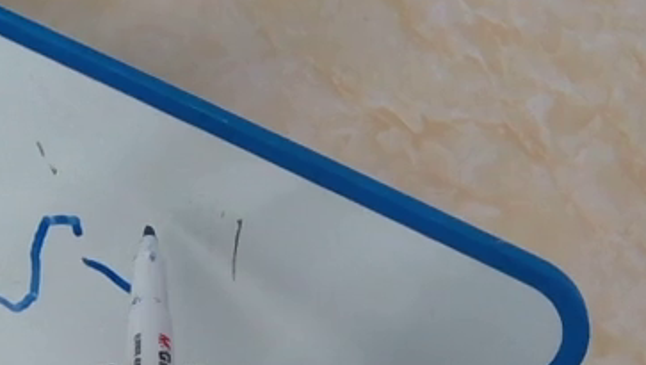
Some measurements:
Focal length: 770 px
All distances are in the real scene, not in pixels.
What's the straight distance from the spot at pixel [445, 250] over to the spot at pixel [127, 75]?
about 9.2 cm
How far does the spot at pixel [465, 353] lie from the point of view of this shot?
about 20.9 cm
Can you see whether the spot at pixel [68, 139] or the spot at pixel [363, 47] is farther from the camera?
the spot at pixel [363, 47]
camera-to-spot at pixel [540, 38] minus camera-to-spot at pixel [127, 75]?
about 24.6 cm
